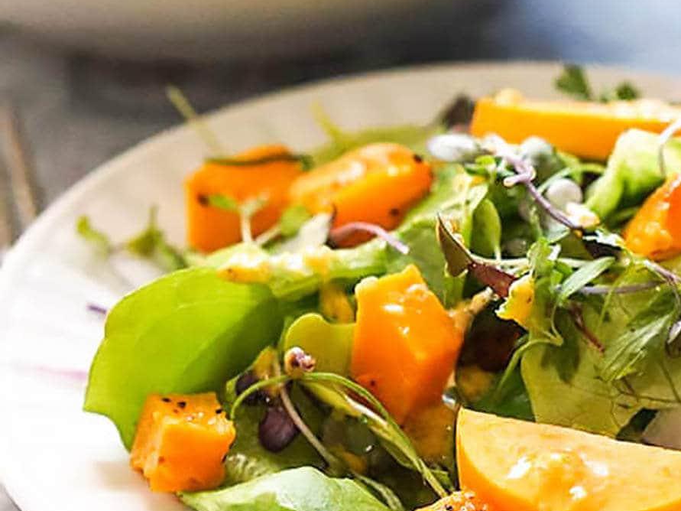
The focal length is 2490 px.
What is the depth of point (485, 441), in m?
0.522
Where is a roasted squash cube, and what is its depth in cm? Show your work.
Pixel: (403, 343)
Edges: (396, 273), (411, 412)
Apparent size = √((411 - 396)² + (412 - 273)²) = 140 px
True size ≈ 3.1 cm
Depth = focal length · true size / apparent size = 2490 · 3.1 / 140 = 55.1 cm
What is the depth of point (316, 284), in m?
0.569
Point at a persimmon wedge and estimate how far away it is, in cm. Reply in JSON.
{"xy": [591, 489], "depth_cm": 50.7}
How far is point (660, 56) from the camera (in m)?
0.746
